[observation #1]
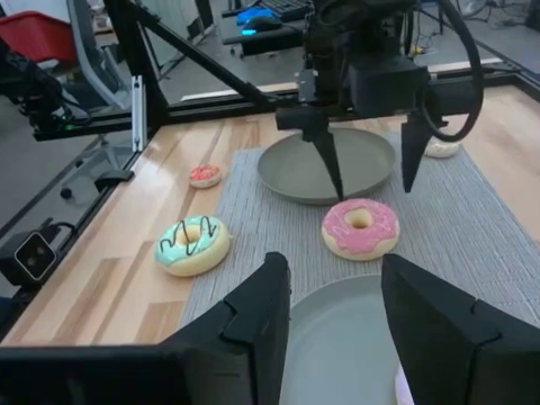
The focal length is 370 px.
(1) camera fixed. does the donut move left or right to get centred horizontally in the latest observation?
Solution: Left.
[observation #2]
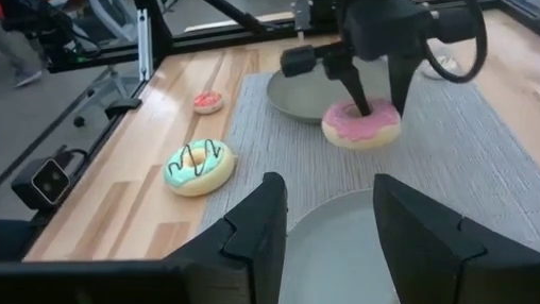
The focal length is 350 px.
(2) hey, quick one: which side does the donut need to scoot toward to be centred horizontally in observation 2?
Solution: Left.
